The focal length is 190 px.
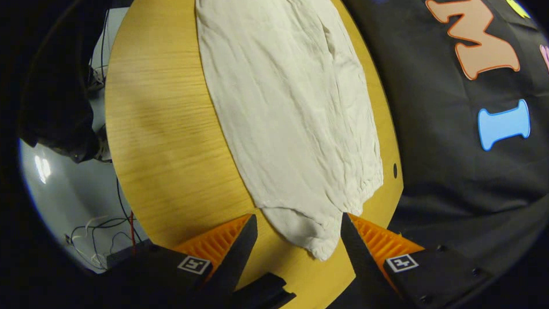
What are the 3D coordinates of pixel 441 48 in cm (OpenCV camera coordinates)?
(57.4, -41.1, 33.6)

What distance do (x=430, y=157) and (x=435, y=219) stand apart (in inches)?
15.25

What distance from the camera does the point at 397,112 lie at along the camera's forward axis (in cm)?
59.5

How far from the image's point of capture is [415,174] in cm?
61.9

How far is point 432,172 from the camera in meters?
0.554

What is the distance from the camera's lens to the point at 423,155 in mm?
562

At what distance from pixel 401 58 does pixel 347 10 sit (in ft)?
1.233

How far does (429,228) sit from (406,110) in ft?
2.089

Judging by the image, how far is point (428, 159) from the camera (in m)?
0.551

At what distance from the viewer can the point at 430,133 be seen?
511 mm

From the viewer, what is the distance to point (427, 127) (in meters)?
0.512

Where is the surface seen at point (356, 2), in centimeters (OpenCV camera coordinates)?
(33.7, -75.4, 48.3)

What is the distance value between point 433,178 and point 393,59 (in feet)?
1.916

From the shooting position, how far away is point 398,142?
24.96 inches

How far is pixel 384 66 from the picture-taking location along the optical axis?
558 millimetres

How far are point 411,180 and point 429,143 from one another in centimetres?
21.0

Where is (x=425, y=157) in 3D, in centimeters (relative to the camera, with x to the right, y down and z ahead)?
(59.5, 2.9, 55.8)

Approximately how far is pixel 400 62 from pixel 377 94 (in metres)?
0.215
